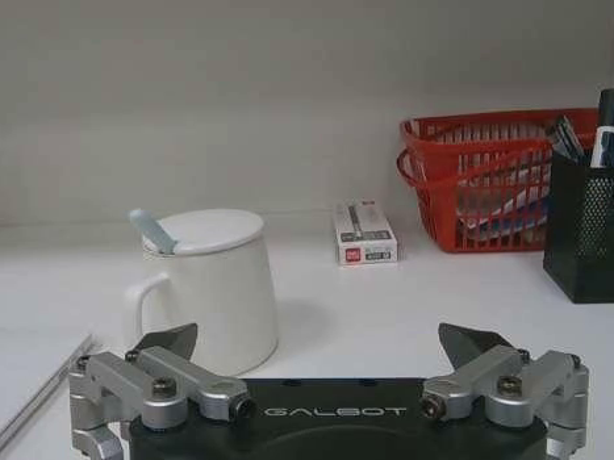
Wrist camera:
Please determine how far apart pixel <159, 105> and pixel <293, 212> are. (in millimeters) Around 221mm
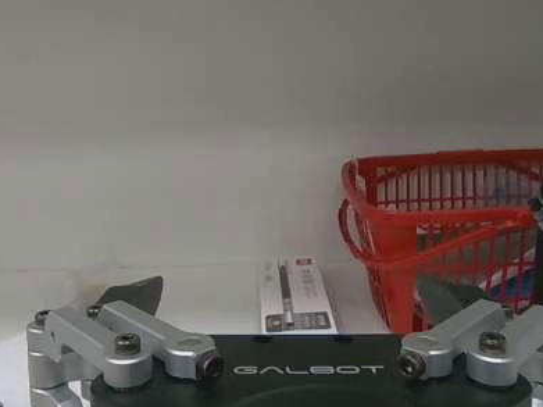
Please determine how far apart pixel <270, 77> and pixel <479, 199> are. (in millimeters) Around 242mm
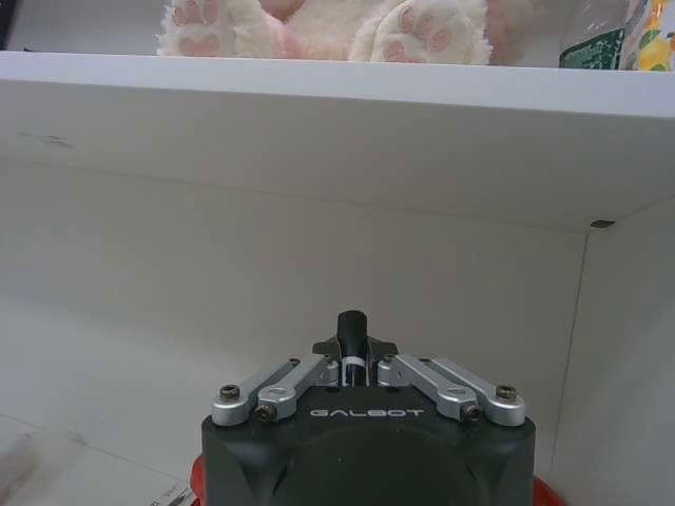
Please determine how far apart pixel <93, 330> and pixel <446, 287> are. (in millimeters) Around 403mm
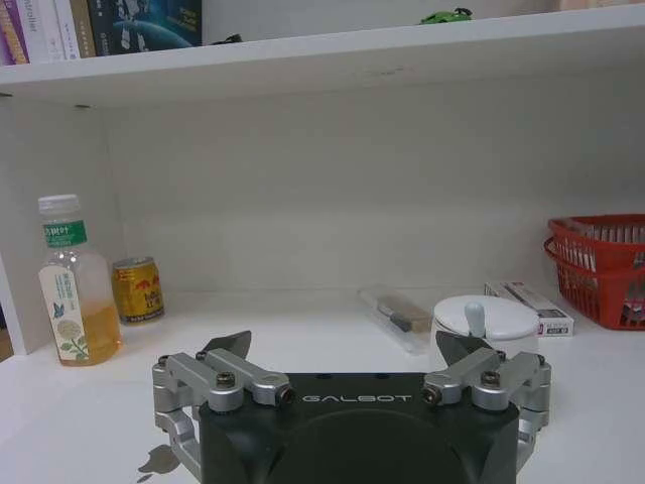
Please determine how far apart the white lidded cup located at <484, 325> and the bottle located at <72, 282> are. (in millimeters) Around 436mm
